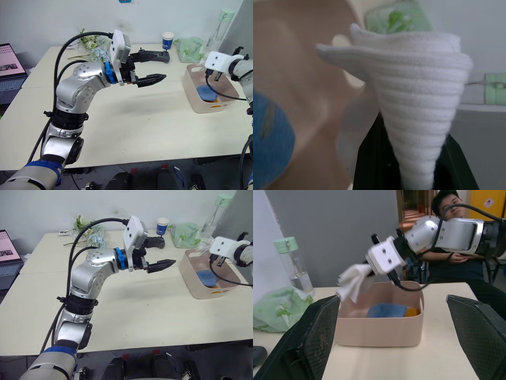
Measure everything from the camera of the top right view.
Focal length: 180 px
Q1. Say the depth of the white socks at [410, 98].
A1. 54mm

Q2. how far away is the spot at pixel [307, 143] from the camera in this shot
A2. 236mm

Q3. How far from the spot at pixel [382, 15] is the white socks at [410, 98]?
A3. 327mm

Q4. Tell me the distance between the spot at pixel [270, 30] and the spot at pixel [275, 76].
A4. 51mm

Q5. Would you say the spot at pixel [369, 135] is behind the spot at pixel [275, 76], depth-wise, from the camera's view?
A5. No

Q6. Tell me the distance from the camera to the spot at pixel [270, 30].
A6. 202mm

